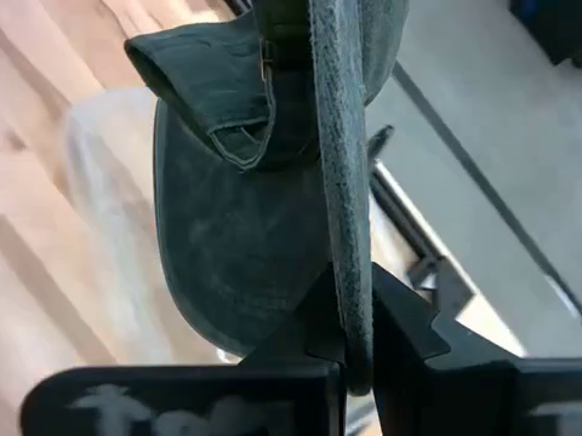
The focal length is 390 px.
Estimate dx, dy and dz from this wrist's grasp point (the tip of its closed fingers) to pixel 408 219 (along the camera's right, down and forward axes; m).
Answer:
(0.123, -0.016, 0.362)

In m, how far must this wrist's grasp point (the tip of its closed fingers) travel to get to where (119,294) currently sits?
0.31

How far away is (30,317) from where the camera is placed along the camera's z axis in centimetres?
33.7

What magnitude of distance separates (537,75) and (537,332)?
144.2cm

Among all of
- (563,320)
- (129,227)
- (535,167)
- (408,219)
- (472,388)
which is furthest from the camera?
(535,167)

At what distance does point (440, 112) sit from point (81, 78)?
167.4 centimetres

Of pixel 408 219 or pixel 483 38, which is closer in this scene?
pixel 408 219

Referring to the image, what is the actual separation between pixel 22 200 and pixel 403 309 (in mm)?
385

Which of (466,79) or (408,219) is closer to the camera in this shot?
(408,219)

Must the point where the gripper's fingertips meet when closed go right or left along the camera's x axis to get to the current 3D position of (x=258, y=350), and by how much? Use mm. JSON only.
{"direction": "left", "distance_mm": 25}

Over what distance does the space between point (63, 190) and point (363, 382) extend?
1.227ft

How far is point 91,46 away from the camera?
42.3cm

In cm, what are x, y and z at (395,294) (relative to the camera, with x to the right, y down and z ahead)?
(2.2, 1.6, 8.1)

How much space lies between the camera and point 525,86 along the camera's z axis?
203.4 cm

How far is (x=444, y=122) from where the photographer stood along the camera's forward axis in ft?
5.77

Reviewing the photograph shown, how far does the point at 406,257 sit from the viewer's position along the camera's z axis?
465mm

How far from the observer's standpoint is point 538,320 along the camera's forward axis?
157.1 centimetres

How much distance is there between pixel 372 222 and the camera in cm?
46.5

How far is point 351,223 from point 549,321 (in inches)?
75.73

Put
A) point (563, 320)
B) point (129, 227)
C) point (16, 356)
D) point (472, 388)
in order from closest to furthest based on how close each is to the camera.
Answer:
1. point (472, 388)
2. point (16, 356)
3. point (129, 227)
4. point (563, 320)

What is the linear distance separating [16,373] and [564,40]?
267.8cm

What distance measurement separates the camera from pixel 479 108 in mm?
1868

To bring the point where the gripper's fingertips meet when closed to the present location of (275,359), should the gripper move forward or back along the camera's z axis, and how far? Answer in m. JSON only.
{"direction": "back", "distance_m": 0.050}

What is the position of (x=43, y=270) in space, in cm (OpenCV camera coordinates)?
(-20.9, 4.5, 34.9)

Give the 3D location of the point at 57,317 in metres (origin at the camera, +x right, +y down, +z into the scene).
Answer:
(-0.193, 0.083, 0.342)

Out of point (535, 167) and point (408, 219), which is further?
point (535, 167)

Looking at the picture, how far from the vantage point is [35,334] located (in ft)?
1.10
